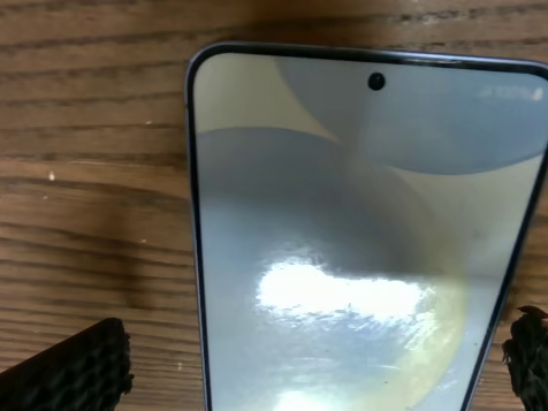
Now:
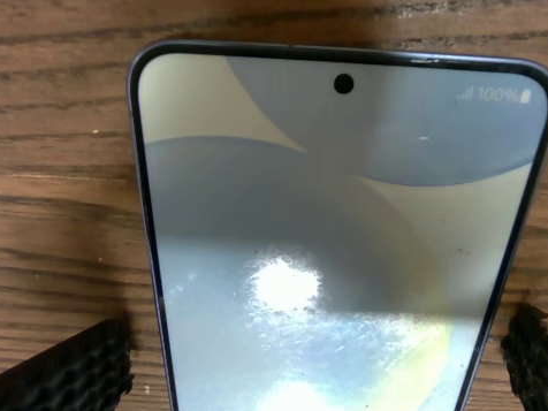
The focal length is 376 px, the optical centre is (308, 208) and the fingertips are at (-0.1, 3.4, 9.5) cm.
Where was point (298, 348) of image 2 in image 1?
[325, 325]
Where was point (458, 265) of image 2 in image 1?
[475, 248]
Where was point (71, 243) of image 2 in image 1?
[119, 225]
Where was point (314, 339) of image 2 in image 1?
[340, 316]
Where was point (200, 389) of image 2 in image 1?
[234, 365]
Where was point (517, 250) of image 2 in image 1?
[528, 236]
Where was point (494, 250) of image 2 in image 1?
[507, 235]
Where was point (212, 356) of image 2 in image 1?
[242, 332]
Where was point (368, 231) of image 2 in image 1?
[395, 215]
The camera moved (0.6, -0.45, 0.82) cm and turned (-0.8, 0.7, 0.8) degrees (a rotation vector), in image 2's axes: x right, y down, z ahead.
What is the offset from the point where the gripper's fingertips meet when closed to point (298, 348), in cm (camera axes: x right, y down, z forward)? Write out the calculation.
Same point in image 1: (325, 325)
Lens distortion: small
Corrected for the turn = (325, 325) rotated by (0.8, -0.7, -0.8) degrees = (322, 319)
Shift in y = 319 - 348 = -29 px
Pixels from centre = 319 - 208 = 111 px
Depth = (focal length · move down - pixels from centre · move ahead) / shift = (376 · (-0.45) - 111 · 0.82) / (-29) = (-169.2 - 91.02) / (-29) = -260.22 / (-29) = 9.0 cm
Right of the camera = (x - centre x) · depth / focal length = (298 - 308) · 9.0 / 376 = -0.2 cm
Down from the camera = (y - centre y) · depth / focal length = (348 - 208) · 9.0 / 376 = 3.4 cm
Offset = (right, down, depth) - fingertips = (-0.2, 3.4, 9.0) - (-0.1, 3.4, 9.5) = (-0.1, 0.0, -0.5) cm
If I closed now, would that point be between the fingertips? yes
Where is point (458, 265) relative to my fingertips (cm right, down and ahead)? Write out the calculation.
Same point in image 1: (475, 248)
Lens distortion: small
Corrected for the turn = (475, 248) rotated by (0.8, -0.7, -0.8) degrees = (470, 240)
Shift in y = 240 - 265 = -25 px
Pixels from centre = 240 - 208 = 32 px
Depth = (focal length · move down - pixels from centre · move ahead) / shift = (376 · (-0.45) - 32 · 0.82) / (-25) = (-169.2 - 26.24) / (-25) = -195.44 / (-25) = 7.8 cm
Right of the camera = (x - centre x) · depth / focal length = (458 - 308) · 7.8 / 376 = 3.1 cm
Down from the camera = (y - centre y) · depth / focal length = (265 - 208) · 7.8 / 376 = 1.2 cm
Offset = (right, down, depth) - fingertips = (3.1, 1.2, 7.8) - (-0.1, 3.4, 9.5) = (3.2, -2.2, -1.7) cm
If I closed now, would that point be between the fingertips? no
